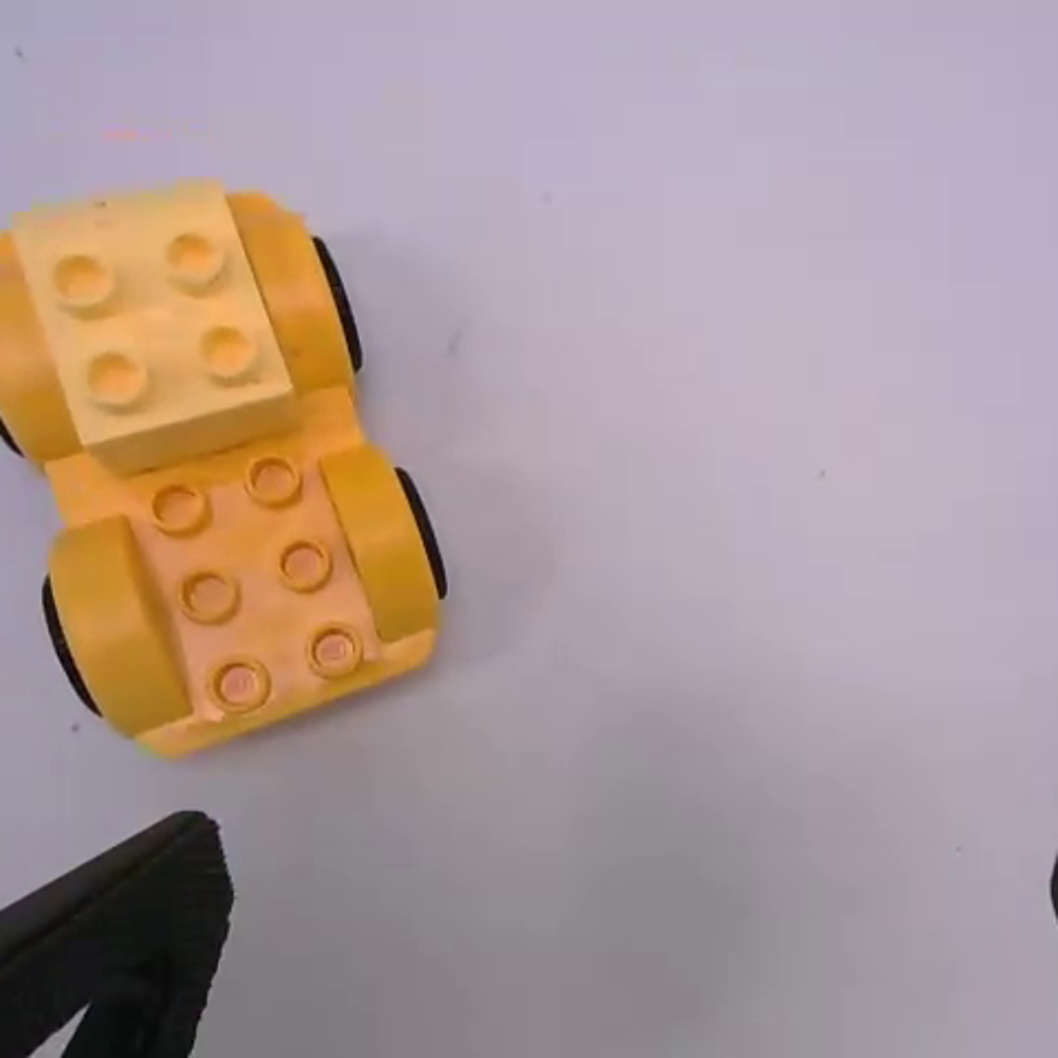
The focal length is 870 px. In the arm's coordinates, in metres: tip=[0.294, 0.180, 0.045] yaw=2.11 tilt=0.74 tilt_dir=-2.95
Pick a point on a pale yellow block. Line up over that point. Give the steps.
Pale yellow block: pixel (162, 342)
Spot straight below the gripper: (516, 805)
Offset right in the picture ~ -0.064 m
Offset up in the picture ~ 0.073 m
Picture right, in the arm's axes = (cos(yaw), sin(yaw)) = (cos(2.11), sin(2.11)) = (-0.513, 0.858)
Picture up, in the arm's axes = (-sin(yaw), cos(yaw)) = (-0.858, -0.513)
Move = offset right * picture right + offset up * picture up = -0.064 * (-0.513, 0.858) + 0.073 * (-0.858, -0.513) = (-0.030, -0.092) m
Goal = tip + move = (0.294, 0.180) + (-0.030, -0.092) = (0.264, 0.088) m
Distance to move = sqrt((-0.030)**2 + (-0.092)**2) = 0.097 m
Lined up before the move (within 0.02 m)? 0.097 >= 0.02, so no
